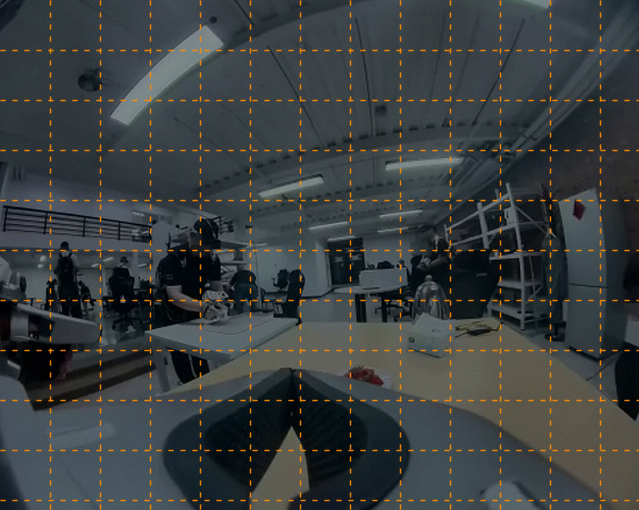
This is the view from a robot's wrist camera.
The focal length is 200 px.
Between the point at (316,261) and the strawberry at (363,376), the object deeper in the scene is the point at (316,261).
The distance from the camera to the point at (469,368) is 1.4 feet.
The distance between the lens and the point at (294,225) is 17.6 feet.
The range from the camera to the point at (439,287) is 2.4 feet.
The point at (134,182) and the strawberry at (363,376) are 12.6 feet apart.
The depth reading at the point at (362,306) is 9.4 feet.
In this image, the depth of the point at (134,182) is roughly 7.7 feet.
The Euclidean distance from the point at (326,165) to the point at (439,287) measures 10.3 feet.
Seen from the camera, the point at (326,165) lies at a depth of 11.0 feet.
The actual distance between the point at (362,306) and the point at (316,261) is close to 8.1 feet.
